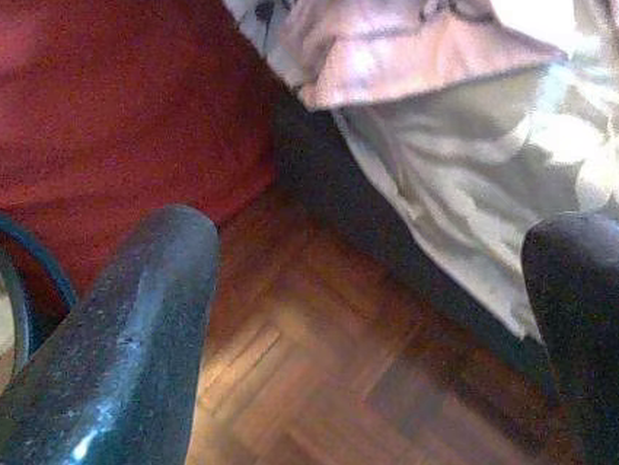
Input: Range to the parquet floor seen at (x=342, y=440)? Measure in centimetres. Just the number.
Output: 69.1
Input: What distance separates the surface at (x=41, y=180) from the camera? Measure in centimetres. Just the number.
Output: 52.3
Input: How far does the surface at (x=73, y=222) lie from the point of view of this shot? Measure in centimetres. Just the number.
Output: 58.1
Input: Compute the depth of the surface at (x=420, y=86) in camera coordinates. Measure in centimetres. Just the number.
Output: 38.8
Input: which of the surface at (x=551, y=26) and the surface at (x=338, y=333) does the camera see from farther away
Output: surface at (x=338, y=333)
